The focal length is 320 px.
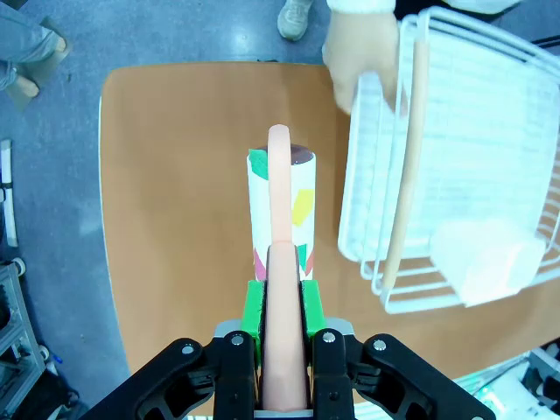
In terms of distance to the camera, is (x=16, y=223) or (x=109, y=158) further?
(x=16, y=223)

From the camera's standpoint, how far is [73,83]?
1.053m

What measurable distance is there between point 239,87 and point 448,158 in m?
0.315

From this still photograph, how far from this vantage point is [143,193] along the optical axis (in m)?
0.415

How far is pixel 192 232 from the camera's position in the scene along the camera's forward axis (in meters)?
0.435

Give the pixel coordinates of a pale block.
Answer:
(486, 257)

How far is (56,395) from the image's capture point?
1.126 meters

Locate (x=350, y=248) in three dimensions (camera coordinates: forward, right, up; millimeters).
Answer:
(451, 104, -48)

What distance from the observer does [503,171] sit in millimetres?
427

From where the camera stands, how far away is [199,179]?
0.422 metres

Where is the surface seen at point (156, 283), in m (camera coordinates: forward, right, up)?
(0.441, -0.182, -0.101)

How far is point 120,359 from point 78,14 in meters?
1.596

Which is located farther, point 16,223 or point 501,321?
point 16,223

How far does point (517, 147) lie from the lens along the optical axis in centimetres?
41.4

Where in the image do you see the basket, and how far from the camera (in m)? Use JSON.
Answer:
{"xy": [456, 130], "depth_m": 0.400}

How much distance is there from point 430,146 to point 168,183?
0.370m

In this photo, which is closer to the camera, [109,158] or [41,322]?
[109,158]

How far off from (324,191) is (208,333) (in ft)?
0.924

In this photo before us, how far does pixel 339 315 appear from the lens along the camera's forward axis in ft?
1.610

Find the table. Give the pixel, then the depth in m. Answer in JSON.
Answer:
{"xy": [165, 219], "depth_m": 0.426}

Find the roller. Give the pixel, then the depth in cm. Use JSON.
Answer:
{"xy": [280, 200], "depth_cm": 15.8}
